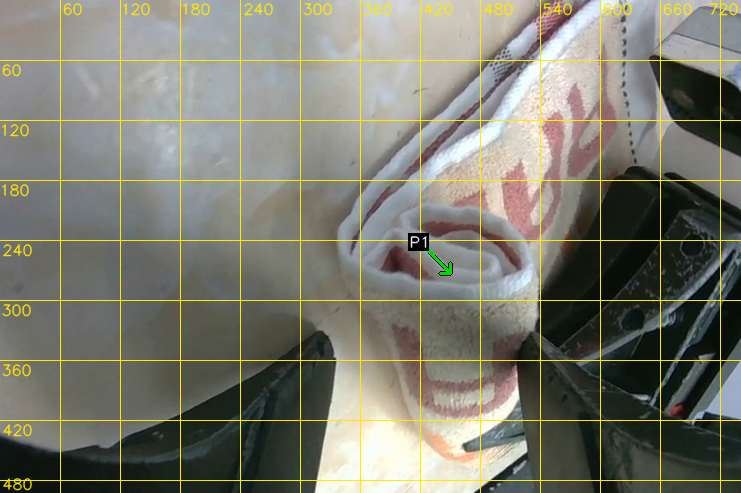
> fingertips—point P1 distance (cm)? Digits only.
2.8
